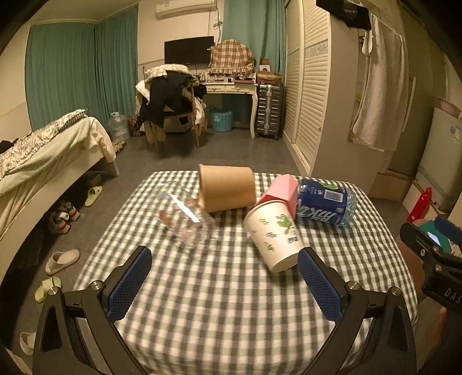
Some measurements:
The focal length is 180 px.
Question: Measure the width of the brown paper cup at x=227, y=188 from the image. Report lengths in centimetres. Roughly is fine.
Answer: 9 cm

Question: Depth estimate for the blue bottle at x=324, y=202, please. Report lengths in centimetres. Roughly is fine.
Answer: 26 cm

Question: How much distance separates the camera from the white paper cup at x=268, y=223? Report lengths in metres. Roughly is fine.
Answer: 0.22 m

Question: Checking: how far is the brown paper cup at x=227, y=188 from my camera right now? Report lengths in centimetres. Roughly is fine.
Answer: 28 cm

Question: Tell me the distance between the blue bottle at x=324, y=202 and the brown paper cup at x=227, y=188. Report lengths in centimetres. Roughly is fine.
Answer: 16 cm

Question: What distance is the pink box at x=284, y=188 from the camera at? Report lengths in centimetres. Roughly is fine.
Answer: 28 cm

